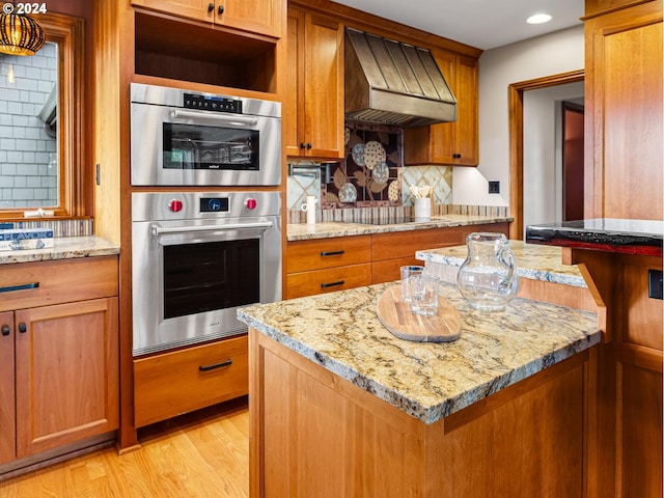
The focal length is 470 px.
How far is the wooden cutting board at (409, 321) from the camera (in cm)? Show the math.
Endpoints: (376, 305), (461, 329)
Physical size ≈ 20.5 cm
Size in pixels = √((461 − 376)² + (329 − 305)²) = 88 px
Distance from the camera = focal length × physical size ÷ size in pixels = 470 × 20.5 ÷ 88 = 109.5 cm
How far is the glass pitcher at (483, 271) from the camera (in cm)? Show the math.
Endpoints: (486, 232), (486, 311)
Physical size ≈ 21.3 cm
Size in pixels = 311 − 232 = 79 px
Distance from the camera = focal length × physical size ÷ size in pixels = 470 × 21.3 ÷ 79 = 126.7 cm
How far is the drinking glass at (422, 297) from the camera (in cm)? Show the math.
Endpoints: (424, 273), (424, 315)
Physical size ≈ 10.7 cm
Size in pixels = 315 − 273 = 42 px
Distance from the camera = focal length × physical size ÷ size in pixels = 470 × 10.7 ÷ 42 = 119.7 cm
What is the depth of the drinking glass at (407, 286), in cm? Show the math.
Endpoints: (411, 265), (411, 302)
Physical size ≈ 9.9 cm
Size in pixels = 302 − 265 = 37 px
Distance from the camera = focal length × physical size ÷ size in pixels = 470 × 9.9 ÷ 37 = 125.8 cm
